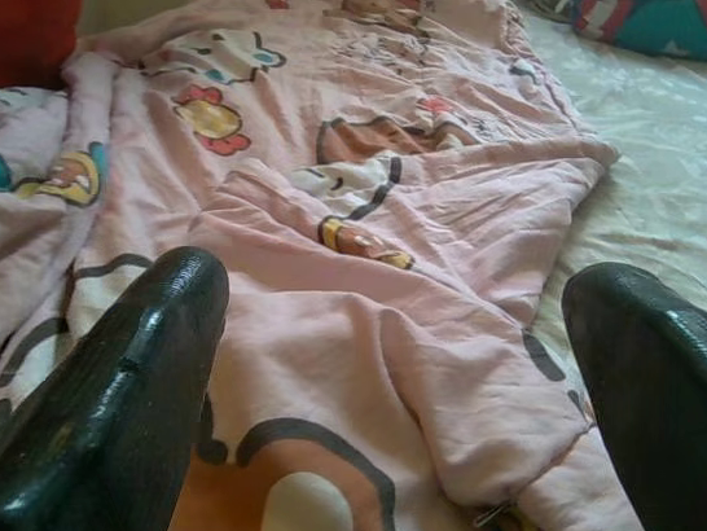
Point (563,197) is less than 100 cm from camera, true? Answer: Yep
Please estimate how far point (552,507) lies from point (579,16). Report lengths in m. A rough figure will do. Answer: 1.13 m
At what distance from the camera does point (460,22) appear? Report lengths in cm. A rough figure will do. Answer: Maybe 95 cm.
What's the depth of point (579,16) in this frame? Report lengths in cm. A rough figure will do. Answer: The depth is 107 cm.
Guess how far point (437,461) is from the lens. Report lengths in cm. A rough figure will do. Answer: 24 cm or so.
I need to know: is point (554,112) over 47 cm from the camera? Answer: Yep
